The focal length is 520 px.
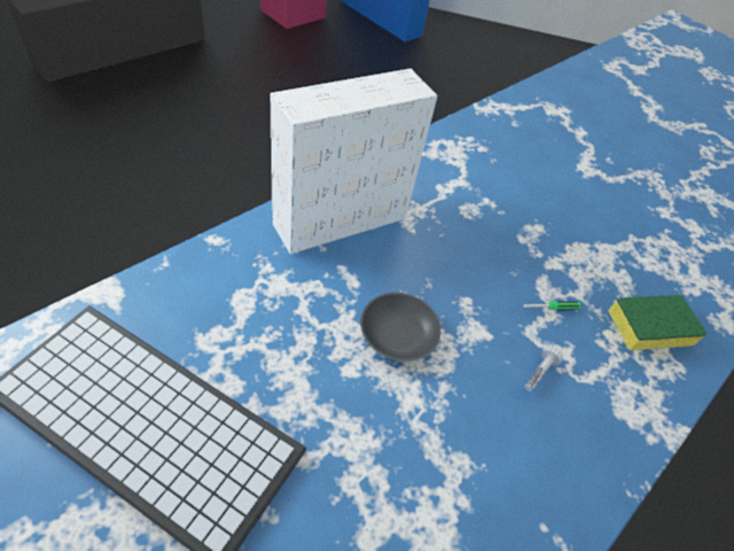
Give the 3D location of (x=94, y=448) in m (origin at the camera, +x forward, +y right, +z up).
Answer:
(0.495, -0.258, -0.164)

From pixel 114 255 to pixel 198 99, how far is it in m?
0.888

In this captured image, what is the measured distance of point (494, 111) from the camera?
985mm

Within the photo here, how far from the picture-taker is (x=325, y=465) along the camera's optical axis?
0.529m

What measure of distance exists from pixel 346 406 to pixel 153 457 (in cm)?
19.9

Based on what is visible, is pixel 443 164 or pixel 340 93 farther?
pixel 443 164

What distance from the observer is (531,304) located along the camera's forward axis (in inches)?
27.06

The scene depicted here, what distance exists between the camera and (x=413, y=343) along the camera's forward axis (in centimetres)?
63.0

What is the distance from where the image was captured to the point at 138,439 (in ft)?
1.668

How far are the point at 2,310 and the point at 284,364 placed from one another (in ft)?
4.164

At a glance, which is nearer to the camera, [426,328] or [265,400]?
[265,400]

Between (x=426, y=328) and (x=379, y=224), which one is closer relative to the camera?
(x=426, y=328)

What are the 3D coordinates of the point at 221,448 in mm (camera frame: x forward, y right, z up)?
(510, -142, -169)

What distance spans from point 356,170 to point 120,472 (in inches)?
16.11

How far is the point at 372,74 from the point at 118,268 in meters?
1.521

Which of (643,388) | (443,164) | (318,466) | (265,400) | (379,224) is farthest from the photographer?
(443,164)

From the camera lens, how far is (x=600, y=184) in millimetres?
885

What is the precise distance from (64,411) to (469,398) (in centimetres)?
42.4

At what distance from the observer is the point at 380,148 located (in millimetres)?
633

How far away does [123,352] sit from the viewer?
560 millimetres

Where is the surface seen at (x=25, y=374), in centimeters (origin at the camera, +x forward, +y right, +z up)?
(53.1, -34.7, -10.1)

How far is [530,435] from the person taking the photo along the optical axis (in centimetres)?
57.9

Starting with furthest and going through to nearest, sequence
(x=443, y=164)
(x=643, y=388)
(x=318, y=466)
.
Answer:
1. (x=443, y=164)
2. (x=643, y=388)
3. (x=318, y=466)
